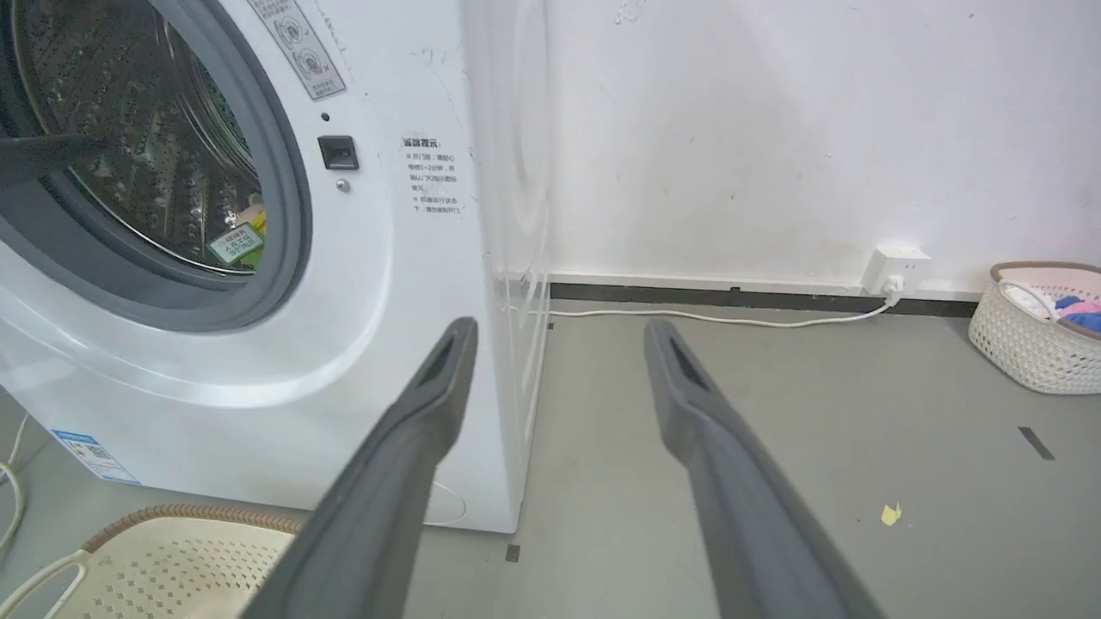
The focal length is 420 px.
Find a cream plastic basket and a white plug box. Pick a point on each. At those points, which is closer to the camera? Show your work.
Cream plastic basket: pixel (177, 561), depth ≈ 44.3 cm
White plug box: pixel (896, 260), depth ≈ 79.2 cm
Comparison: 44.3 < 79.2
Closer to the camera: cream plastic basket
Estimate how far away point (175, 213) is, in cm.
45.7
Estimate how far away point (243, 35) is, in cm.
24.4
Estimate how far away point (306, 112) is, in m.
0.262
